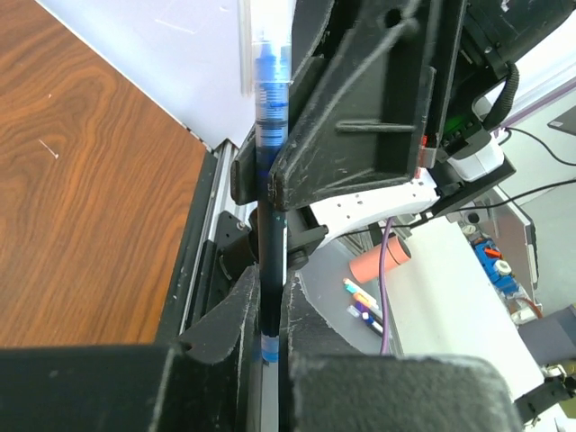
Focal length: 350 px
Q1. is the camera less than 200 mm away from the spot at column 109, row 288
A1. No

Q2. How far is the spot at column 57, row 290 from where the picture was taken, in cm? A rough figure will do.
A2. 30 cm

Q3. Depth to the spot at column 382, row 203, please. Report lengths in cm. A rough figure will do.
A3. 46 cm

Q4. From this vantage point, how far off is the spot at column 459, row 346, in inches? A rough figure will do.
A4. 88 in

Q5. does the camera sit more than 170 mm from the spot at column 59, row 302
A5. Yes

